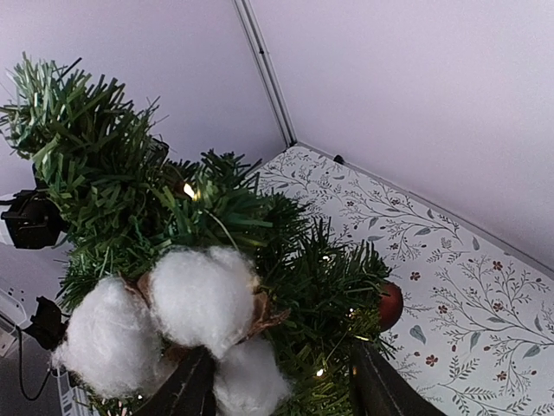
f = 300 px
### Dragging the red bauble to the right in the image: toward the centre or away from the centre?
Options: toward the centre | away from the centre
away from the centre

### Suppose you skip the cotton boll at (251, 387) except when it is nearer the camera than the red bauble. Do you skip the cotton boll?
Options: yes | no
no

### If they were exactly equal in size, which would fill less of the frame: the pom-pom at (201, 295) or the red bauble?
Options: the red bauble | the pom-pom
the red bauble

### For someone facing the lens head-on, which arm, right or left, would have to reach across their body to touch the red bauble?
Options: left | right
right

